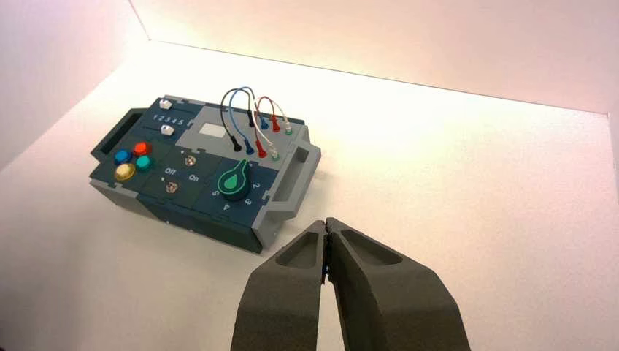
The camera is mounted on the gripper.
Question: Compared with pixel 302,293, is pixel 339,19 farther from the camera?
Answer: yes

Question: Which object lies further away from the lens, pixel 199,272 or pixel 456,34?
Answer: pixel 456,34

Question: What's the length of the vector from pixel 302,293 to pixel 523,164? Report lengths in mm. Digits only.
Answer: 595

